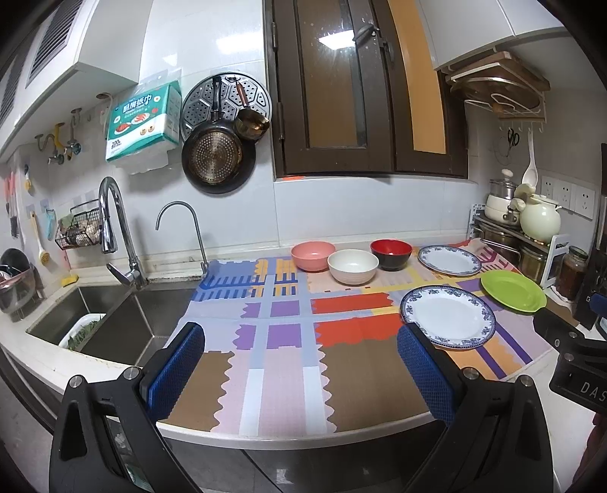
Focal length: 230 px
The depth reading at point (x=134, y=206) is 64 cm.
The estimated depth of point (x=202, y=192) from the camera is 65 cm.
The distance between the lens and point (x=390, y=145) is 68 cm.
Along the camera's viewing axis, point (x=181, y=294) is 63 cm out.
